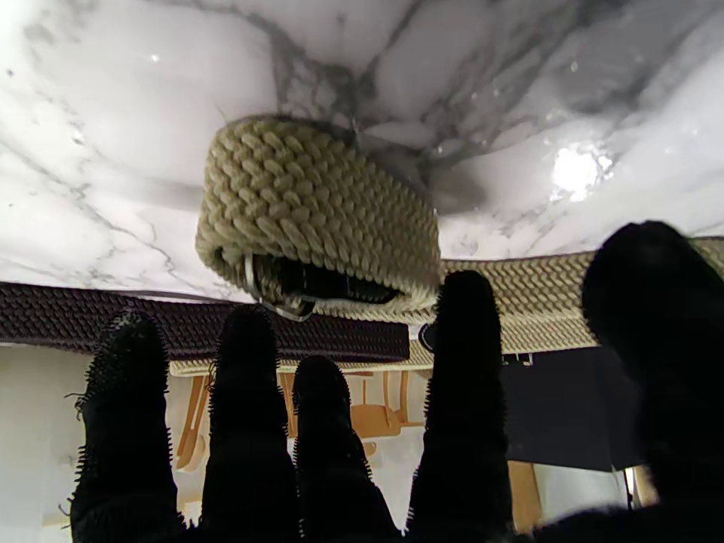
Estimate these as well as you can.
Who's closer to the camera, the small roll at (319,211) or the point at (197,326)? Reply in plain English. The nearer one is the small roll at (319,211).
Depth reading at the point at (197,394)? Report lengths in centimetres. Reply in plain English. Its depth is about 54.8 cm.
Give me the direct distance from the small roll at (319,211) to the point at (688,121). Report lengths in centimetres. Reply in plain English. Looks like 10.3 cm.
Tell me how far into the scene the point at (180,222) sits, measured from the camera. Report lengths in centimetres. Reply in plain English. 15.4 cm, roughly.
